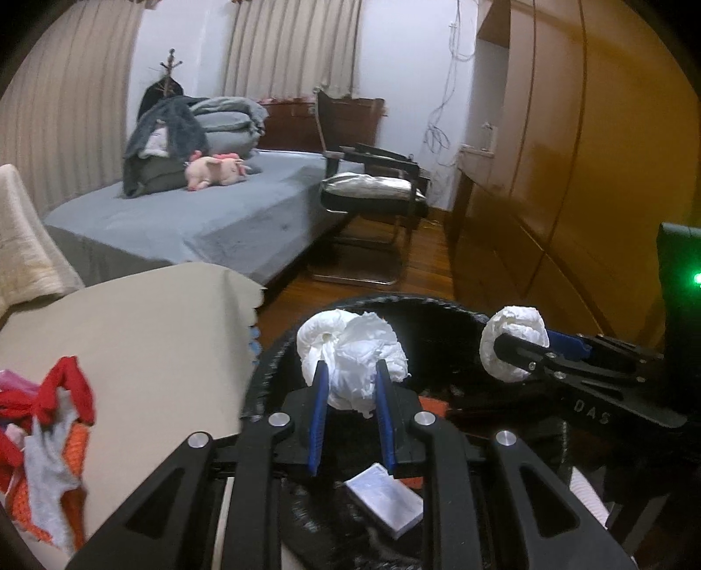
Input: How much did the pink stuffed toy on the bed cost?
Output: I can't tell the toy's price from a photo.
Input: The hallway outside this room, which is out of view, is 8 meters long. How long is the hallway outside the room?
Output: The hallway is 8 meters long.
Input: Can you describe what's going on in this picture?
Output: A black gripper holds a crumpled white wad over a black-lined bin in a bedroom, with another gripper holding a white wad on the right.
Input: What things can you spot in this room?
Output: I can see a bed, a pink plush toy, folded bedding, curtains, a chair, wooden cabinets, a black-lined bin, white wads, colorful cloths and black grippers.
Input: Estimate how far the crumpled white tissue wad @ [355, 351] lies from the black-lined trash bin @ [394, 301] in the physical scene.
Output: 228 mm
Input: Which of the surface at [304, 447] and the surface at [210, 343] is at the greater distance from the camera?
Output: the surface at [210, 343]
